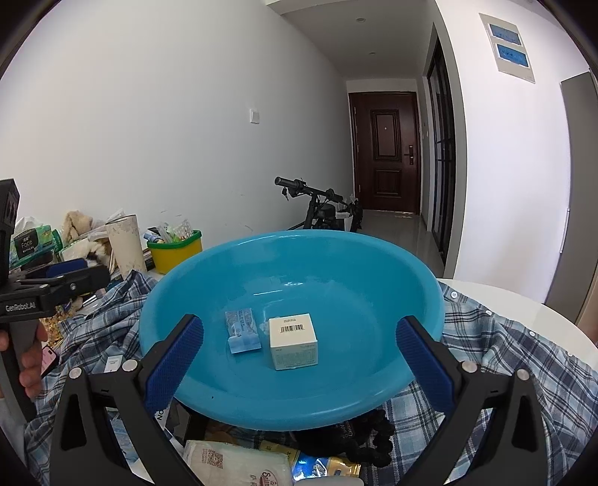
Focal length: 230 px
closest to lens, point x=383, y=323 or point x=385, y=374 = Point x=385, y=374.
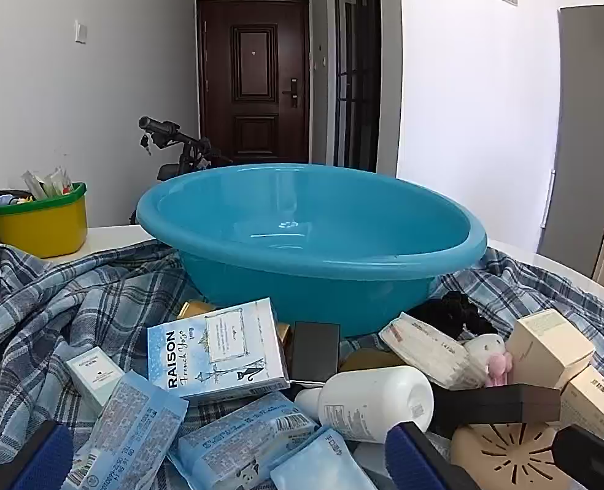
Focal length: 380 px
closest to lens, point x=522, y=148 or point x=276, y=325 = Point x=276, y=325.
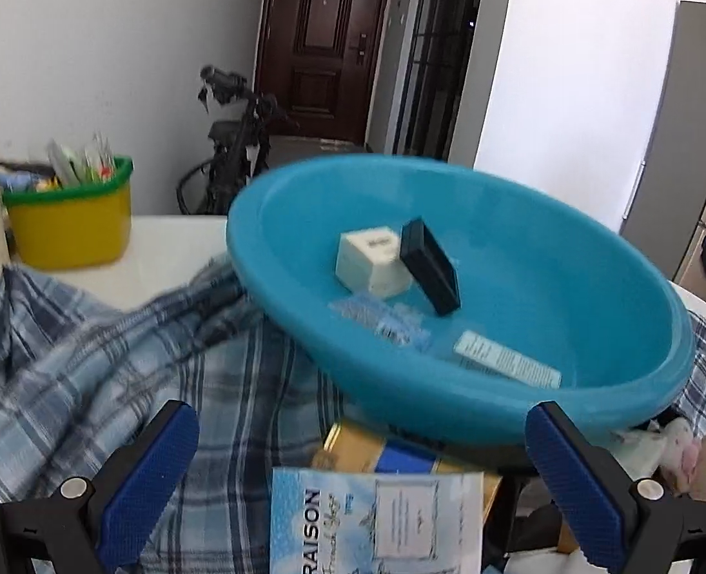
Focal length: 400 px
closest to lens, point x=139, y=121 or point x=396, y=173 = Point x=396, y=173.
